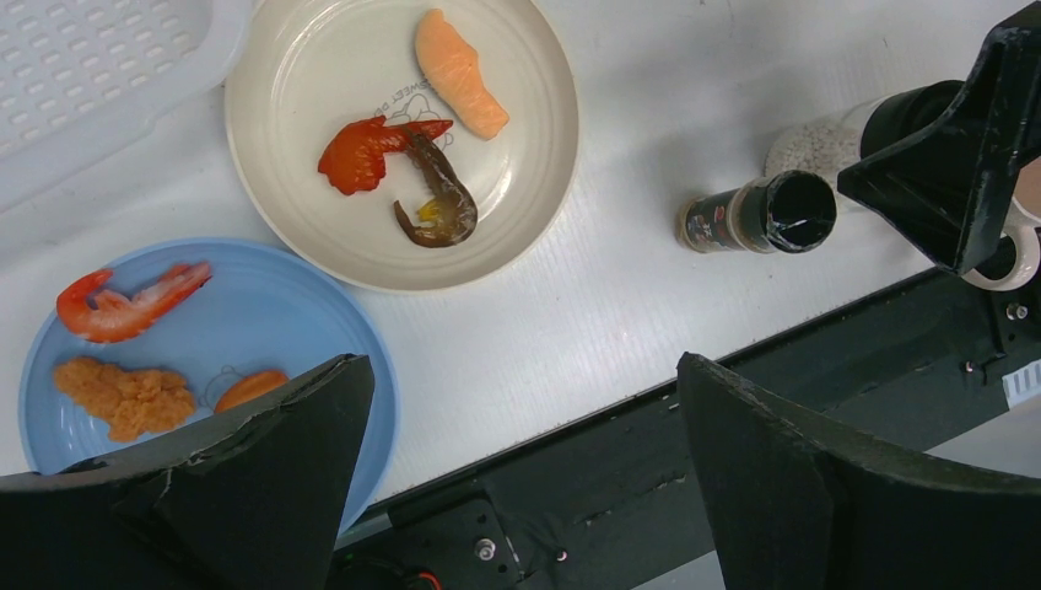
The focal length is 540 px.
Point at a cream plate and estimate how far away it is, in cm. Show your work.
Position in the image: (327, 73)
Edge pixels: (231, 145), (577, 145)
Span in the image = 577 − 231 = 346 px
Physical span ≈ 19.5 cm
Depth = focal length × physical span ÷ span in the image = 540 × 19.5 ÷ 346 = 30.4 cm
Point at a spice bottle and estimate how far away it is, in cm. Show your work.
Position in the image: (771, 215)
Edge pixels: (757, 180), (757, 252)
Span in the image = 252 − 180 = 72 px
Physical span ≈ 3.7 cm
Depth = focal length × physical span ÷ span in the image = 540 × 3.7 ÷ 72 = 27.8 cm
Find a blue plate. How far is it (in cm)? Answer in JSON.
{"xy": [273, 316], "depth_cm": 31.9}
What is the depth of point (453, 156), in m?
0.328
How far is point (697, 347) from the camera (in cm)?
37.4
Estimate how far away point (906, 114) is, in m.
0.265
